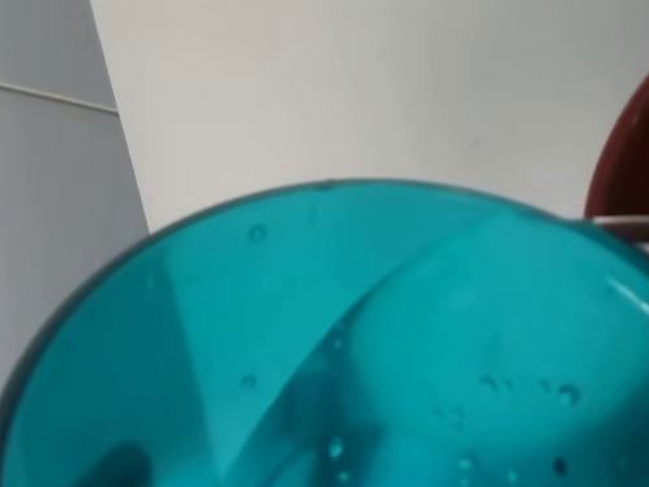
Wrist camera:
Depth reading at point column 355, row 156 in cm? 30.8 centimeters
Depth reading at point column 223, row 188 in cm? 37.3 centimeters
Depth reading at point column 21, row 64 in cm? 53.8 centimeters
Depth reading at point column 613, row 80 in cm? 23.1 centimeters
Depth reading at point column 530, row 166 in cm? 24.9 centimeters
